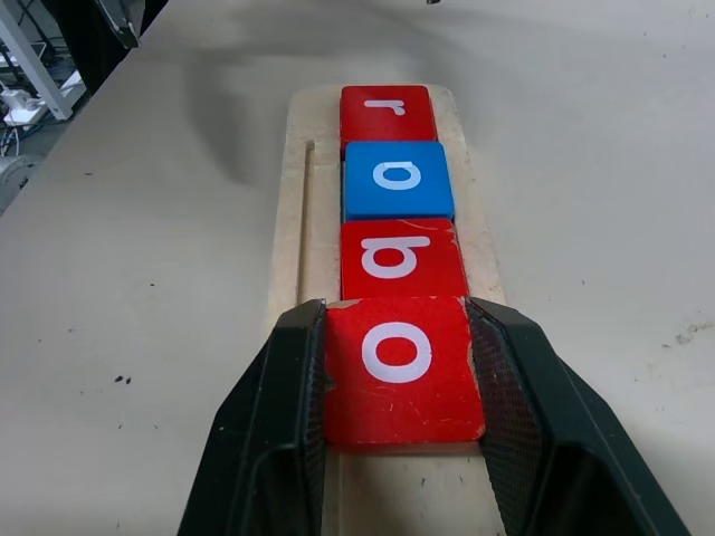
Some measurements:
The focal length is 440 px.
Could you tell me whether the blue block located at [385, 189] would fit into a gap 1 centimetre wide?
no
How far away does the blue block located at [385, 189] sit from the point where this was shot? A rough figure will do. Say it as you would aloud.
twelve centimetres
